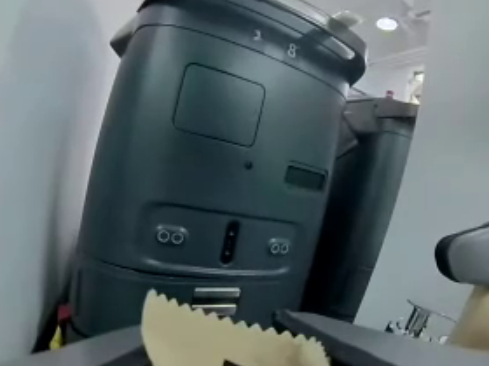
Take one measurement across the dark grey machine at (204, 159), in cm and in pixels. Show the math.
Actual size ≈ 49.6 cm
Edge pixels: (97, 140), (330, 182)
Size in pixels = √((330 - 97)² + (182 - 140)²) = 237 px
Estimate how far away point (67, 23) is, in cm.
41.5
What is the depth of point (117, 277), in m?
0.45
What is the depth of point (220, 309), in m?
0.52
